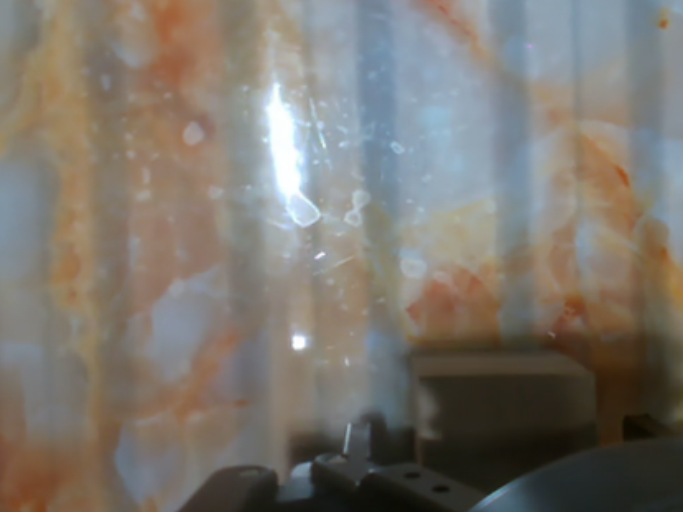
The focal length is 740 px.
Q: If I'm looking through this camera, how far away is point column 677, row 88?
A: 0.247 m
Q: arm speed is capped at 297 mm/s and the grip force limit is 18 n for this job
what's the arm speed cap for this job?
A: the arm speed is capped at 297 mm/s.
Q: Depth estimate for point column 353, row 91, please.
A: 0.250 m
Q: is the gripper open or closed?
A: i can't tell for sure, since the dark parts at the bottom edge don't clearly show the jaws.
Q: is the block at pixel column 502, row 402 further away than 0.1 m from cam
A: yes
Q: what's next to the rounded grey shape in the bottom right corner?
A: a boxy grey-brown object
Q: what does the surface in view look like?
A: shiny, marbled orange and white
